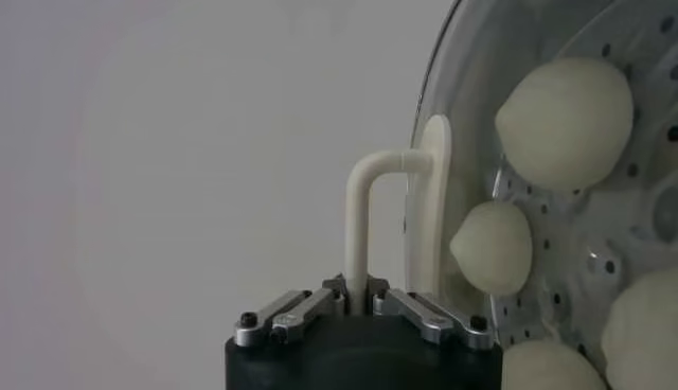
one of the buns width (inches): 2.5
